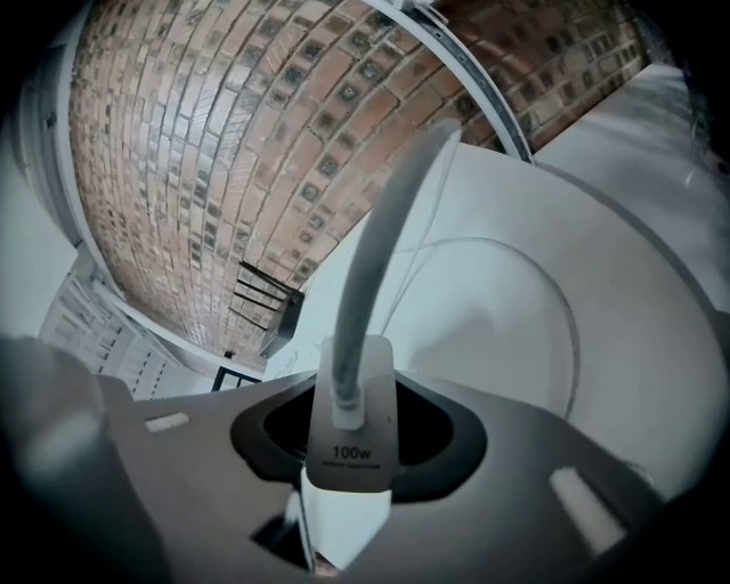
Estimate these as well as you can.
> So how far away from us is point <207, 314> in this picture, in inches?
approx. 34 inches
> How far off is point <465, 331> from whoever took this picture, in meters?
approx. 0.11 meters
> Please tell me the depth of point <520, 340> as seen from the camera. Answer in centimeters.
approx. 8 centimeters
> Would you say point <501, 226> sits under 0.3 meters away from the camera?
yes
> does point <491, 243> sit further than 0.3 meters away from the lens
no
